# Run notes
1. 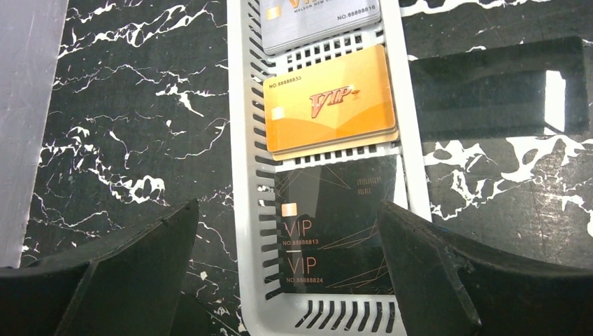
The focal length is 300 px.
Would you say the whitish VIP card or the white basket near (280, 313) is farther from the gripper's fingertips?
whitish VIP card
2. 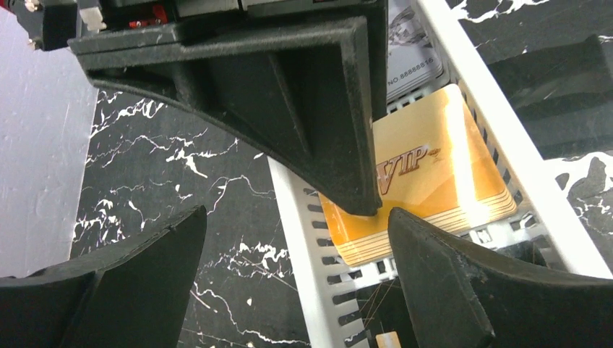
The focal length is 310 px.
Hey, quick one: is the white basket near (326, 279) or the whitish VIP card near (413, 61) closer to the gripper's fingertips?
white basket
